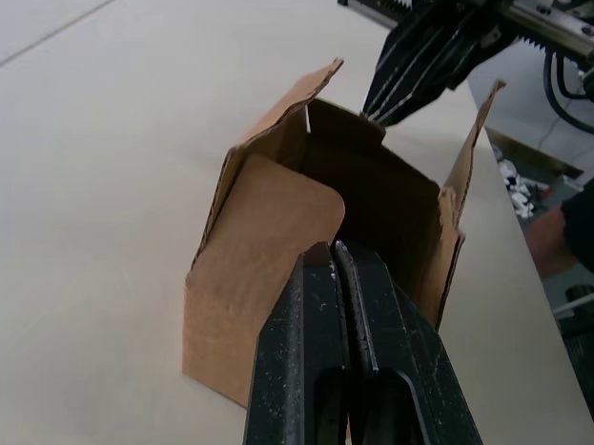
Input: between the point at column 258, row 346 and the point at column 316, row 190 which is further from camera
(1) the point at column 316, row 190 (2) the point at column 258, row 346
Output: 1
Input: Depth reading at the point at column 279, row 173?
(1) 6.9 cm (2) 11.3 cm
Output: 2
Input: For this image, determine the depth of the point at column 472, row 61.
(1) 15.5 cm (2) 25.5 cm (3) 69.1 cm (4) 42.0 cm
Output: 1
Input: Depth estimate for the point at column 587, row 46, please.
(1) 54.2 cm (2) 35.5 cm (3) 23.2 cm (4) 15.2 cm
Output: 4
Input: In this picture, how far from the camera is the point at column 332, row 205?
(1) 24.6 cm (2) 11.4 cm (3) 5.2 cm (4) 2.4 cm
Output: 2
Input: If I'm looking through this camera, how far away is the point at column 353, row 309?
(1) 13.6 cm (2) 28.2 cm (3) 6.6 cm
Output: 3
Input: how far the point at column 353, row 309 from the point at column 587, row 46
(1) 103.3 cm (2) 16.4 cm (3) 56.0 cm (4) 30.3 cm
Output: 2
